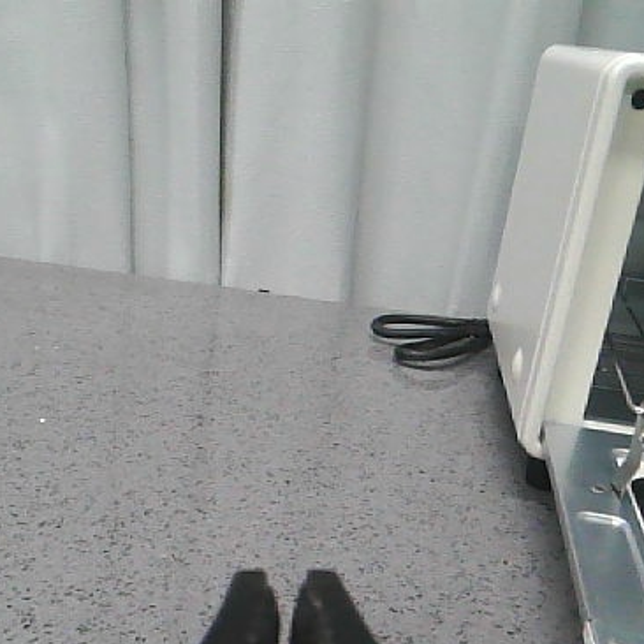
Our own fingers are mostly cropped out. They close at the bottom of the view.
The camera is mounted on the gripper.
Along the gripper's pointing direction, how far is the fingertip plane from the oven at (x=570, y=231), in cm? No need to be exact. Say it as you would aloud.
twenty-seven centimetres
Side of the oven at (x=570, y=231) with respect to the end effector: left or right?
right
